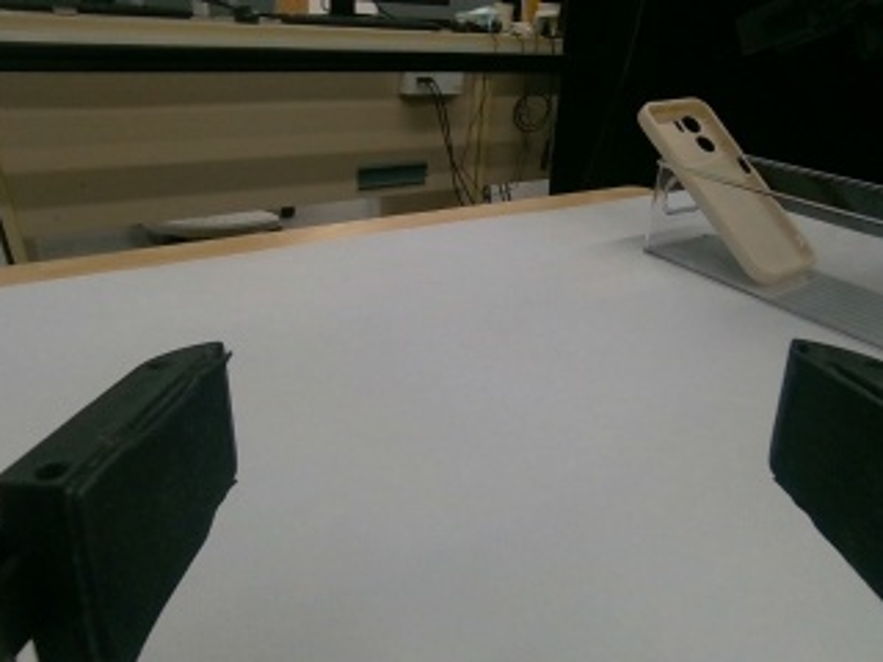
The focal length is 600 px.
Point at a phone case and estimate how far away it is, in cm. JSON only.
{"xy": [691, 136], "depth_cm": 49.4}
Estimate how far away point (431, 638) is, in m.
0.176
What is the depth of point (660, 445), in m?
0.264
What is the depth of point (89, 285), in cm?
38.2
